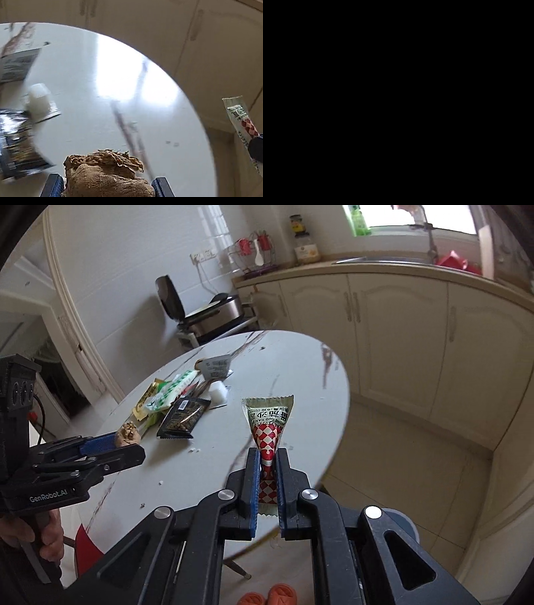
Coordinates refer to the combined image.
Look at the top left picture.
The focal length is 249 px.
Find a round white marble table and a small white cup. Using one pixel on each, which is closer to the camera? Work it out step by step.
Round white marble table: at (105, 71), depth ≈ 43.4 cm
Small white cup: at (40, 97), depth ≈ 31.7 cm
Depths: 31.7 < 43.4
Closer: small white cup
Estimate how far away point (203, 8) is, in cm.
83.7
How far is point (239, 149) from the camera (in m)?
1.125
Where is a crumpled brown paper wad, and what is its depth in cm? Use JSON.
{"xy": [107, 188], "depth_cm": 11.2}
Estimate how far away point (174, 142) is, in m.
0.334
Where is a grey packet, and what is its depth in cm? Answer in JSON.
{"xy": [17, 65], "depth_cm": 36.6}
